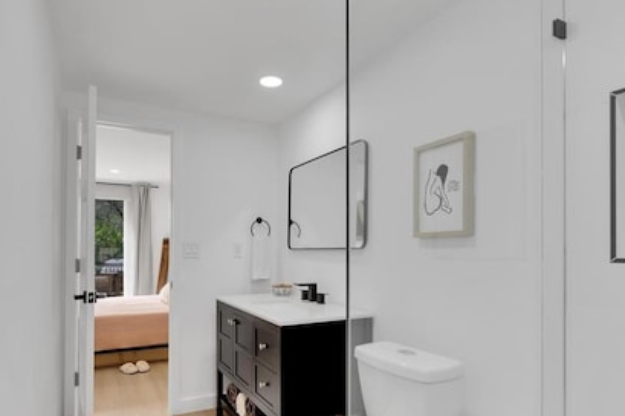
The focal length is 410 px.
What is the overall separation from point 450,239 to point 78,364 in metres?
2.38

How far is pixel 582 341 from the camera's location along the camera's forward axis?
130 cm

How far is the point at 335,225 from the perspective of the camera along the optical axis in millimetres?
2658

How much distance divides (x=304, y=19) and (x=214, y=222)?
1682 mm

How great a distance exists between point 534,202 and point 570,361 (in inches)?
20.1

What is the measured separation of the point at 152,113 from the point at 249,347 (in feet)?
6.02

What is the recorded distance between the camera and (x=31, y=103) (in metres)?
1.40

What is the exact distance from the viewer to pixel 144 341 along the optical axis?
4.18 metres

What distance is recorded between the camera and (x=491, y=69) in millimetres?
1364

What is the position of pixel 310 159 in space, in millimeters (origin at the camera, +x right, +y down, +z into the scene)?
(-23, -328, 3000)

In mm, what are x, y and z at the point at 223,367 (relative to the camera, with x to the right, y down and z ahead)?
(-642, 1152, 2838)

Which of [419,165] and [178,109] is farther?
[178,109]

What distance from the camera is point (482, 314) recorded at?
4.16ft

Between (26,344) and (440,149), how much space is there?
1467mm

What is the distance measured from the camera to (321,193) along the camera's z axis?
2.86 m

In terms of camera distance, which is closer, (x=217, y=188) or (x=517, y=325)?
(x=517, y=325)

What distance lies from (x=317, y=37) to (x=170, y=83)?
104 centimetres

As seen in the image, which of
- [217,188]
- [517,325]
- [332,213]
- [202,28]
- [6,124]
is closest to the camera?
[6,124]

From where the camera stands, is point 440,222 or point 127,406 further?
point 127,406

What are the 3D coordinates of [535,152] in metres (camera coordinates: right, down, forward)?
(0.68, -0.16, 1.36)

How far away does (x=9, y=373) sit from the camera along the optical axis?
3.27 ft

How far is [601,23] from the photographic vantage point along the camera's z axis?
136 cm

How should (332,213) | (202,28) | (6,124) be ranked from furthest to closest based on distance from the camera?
(332,213) → (202,28) → (6,124)
